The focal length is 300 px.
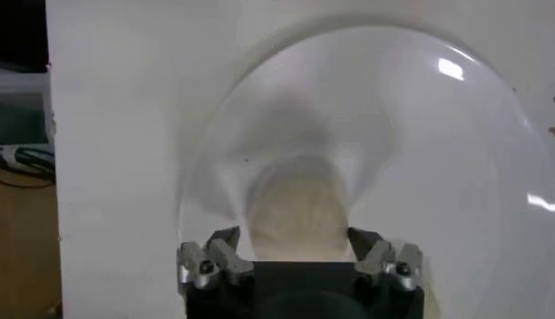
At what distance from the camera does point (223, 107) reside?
22.5 cm

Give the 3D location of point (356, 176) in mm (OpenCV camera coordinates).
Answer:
(68, 14, 254)

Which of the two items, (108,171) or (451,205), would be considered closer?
(108,171)

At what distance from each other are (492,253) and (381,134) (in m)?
0.150

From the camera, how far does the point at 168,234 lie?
0.245 m

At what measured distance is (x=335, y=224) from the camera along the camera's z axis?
0.261m

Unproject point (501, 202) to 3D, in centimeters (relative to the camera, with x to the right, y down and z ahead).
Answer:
(20.0, 3.8, 26.1)

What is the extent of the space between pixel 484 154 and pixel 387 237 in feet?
0.368

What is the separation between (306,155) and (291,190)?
3.2 centimetres

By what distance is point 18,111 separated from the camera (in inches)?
28.28

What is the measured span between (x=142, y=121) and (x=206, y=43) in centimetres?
8.3

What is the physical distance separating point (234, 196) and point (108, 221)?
0.105 metres

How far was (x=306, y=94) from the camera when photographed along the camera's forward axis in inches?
9.39

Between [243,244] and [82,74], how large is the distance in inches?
7.56

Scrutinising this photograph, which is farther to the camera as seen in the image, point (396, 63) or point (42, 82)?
point (42, 82)

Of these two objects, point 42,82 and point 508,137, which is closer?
point 508,137

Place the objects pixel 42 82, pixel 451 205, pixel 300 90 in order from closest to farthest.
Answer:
pixel 300 90, pixel 451 205, pixel 42 82

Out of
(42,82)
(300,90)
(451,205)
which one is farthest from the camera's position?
(42,82)

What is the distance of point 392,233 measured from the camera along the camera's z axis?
25.8 cm

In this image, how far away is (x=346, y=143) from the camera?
25.1 centimetres

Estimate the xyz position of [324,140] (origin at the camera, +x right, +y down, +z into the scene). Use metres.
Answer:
(0.039, -0.015, 0.248)

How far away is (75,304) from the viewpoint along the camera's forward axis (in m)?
0.239

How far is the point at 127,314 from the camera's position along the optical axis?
0.243 m
